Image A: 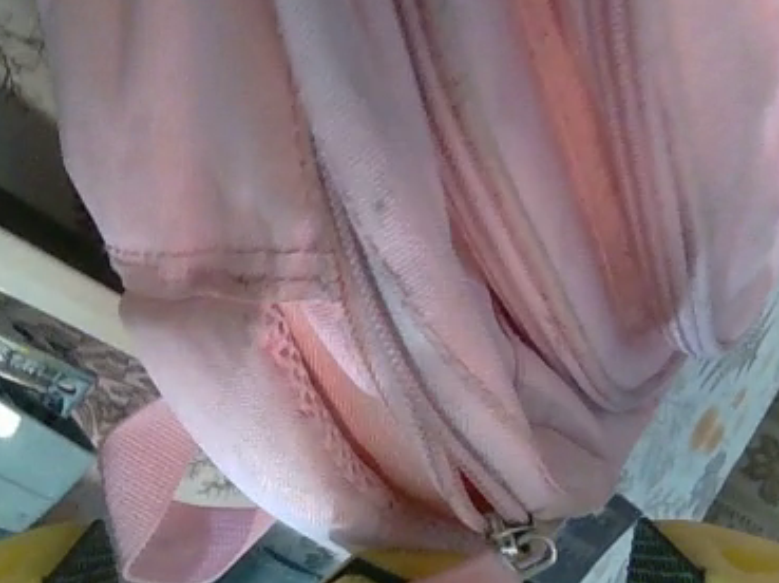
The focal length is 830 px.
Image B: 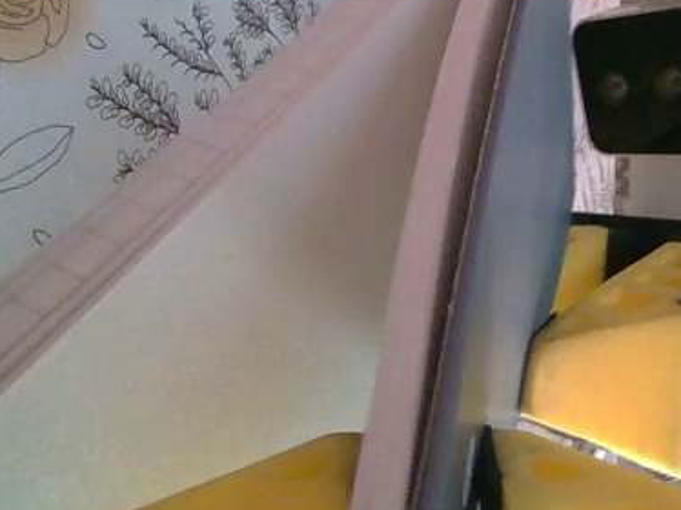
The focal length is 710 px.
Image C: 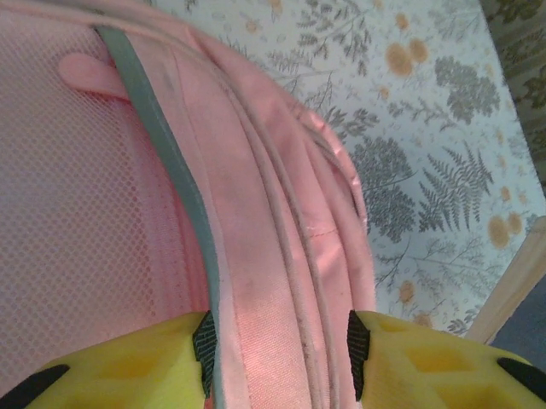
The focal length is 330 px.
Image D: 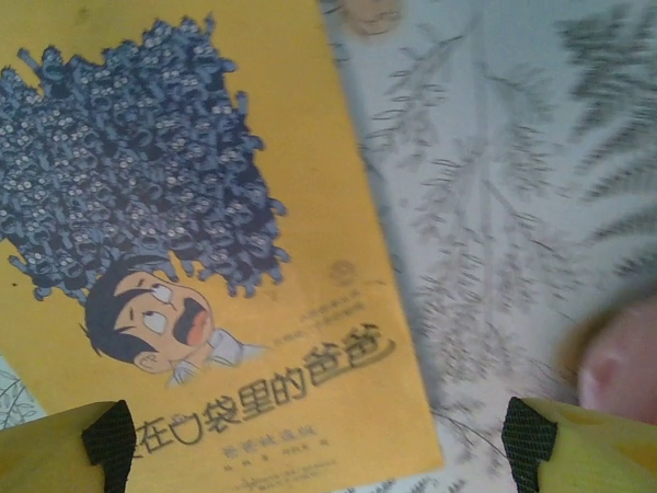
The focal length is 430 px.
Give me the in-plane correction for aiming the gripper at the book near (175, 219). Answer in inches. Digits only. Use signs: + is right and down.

-1.9, -0.9

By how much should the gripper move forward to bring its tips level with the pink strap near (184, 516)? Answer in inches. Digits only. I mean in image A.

4.2

